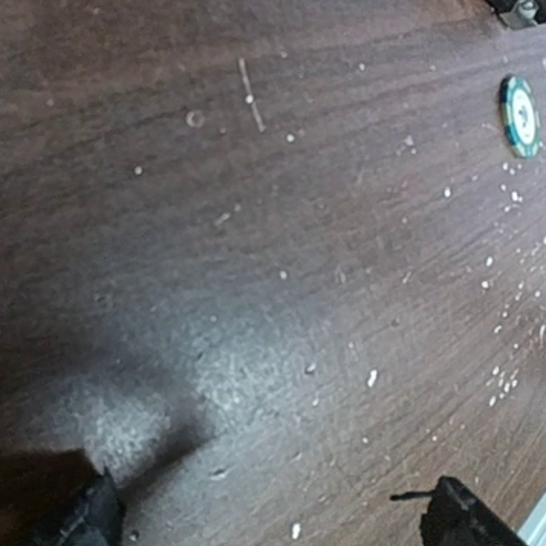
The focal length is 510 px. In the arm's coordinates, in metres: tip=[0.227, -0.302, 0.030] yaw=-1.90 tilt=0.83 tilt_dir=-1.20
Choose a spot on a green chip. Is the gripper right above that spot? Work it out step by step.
Green chip: at (520, 117)
Spot straight below the gripper: (208, 472)
Error right in the picture ≈ 0.165 m
Error up in the picture ≈ 0.120 m
Picture right, in the arm's axes = (cos(yaw), sin(yaw)) = (cos(-1.90), sin(-1.90)) = (-0.323, -0.946)
Picture up, in the arm's axes = (-sin(yaw), cos(yaw)) = (0.946, -0.323)
Move = error right · picture right + error up · picture up = 0.165 · (-0.323, -0.946) + 0.120 · (0.946, -0.323) = (0.060, -0.195) m
New position = tip + move = (0.227, -0.302) + (0.060, -0.195) = (0.287, -0.497) m
Length of the move = √(0.060² + (-0.195)²) = 0.204 m
Lined up (within 0.02 m)? 0.204 ≥ 0.02, so no
